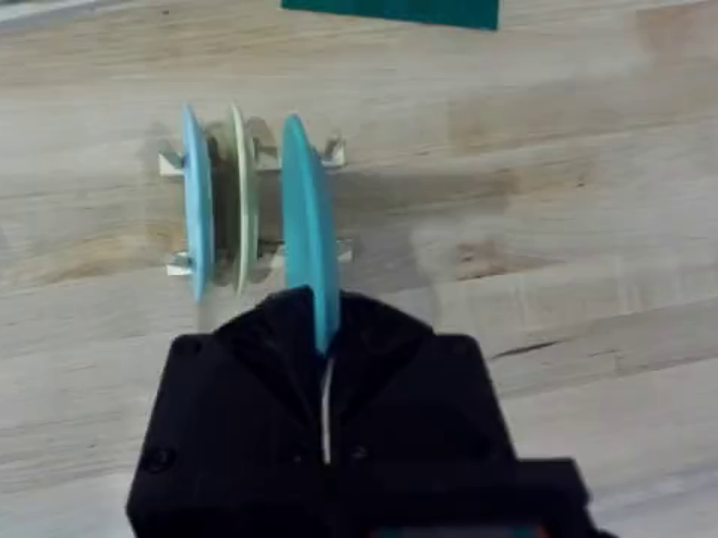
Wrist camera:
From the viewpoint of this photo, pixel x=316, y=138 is 15 inches away.
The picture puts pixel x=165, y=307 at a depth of 15 inches.
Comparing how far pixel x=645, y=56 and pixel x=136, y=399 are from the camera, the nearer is pixel x=136, y=399.
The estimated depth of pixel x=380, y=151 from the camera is 16 inches.
